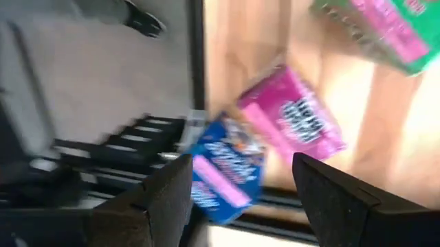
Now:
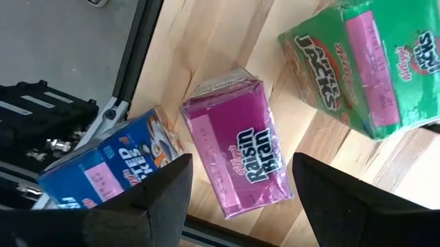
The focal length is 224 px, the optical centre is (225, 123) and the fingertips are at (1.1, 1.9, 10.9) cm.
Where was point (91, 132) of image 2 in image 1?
[183, 141]
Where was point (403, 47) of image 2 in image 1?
out of view
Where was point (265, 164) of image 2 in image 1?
[311, 126]
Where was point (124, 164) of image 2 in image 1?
[210, 154]
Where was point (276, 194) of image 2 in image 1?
[332, 145]
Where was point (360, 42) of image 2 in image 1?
out of view
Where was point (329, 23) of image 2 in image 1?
out of view
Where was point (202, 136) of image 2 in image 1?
[255, 119]
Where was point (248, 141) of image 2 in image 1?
[292, 112]
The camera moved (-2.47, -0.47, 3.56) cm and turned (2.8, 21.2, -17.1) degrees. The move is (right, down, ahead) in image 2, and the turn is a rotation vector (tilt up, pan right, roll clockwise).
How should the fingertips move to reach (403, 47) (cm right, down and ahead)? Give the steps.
Same point in image 1: out of view, so can't triangulate
Depth ≈ 10.0 cm
Right of the camera ≈ 8.1 cm
Down from the camera ≈ -3.4 cm
From the fingertips = (right, down, depth) - fingertips = (8.1, -3.4, 10.0) - (1.1, 1.9, 10.9) = (7.0, -5.3, -0.9) cm
Between the fingers? no
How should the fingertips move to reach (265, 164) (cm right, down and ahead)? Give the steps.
Same point in image 1: (311, 126)
Lens distortion: small
Without the rotation = (311, 126) rotated by (-2.8, -21.2, 17.1) degrees = (220, 148)
Shift in x = 220 - 265 = -45 px
Pixels from centre = 220 - 225 = -5 px
Depth = (focal length · move right - pixels from centre · move ahead) / shift = (224 · (-2.47) - (-5) · 3.56) / (-45) = (-553.28 - (-17.8)) / (-45) = -535.48 / (-45) = 11.9 cm
Right of the camera = (x - centre x) · depth / focal length = (265 - 225) · 11.9 / 224 = 2.1 cm
Down from the camera = (y - centre y) · depth / focal length = (164 - 123) · 11.9 / 224 = 2.2 cm
From the fingertips = (right, down, depth) - fingertips = (2.1, 2.2, 11.9) - (1.1, 1.9, 10.9) = (1.0, 0.3, 1.0) cm
Between the fingers? maybe
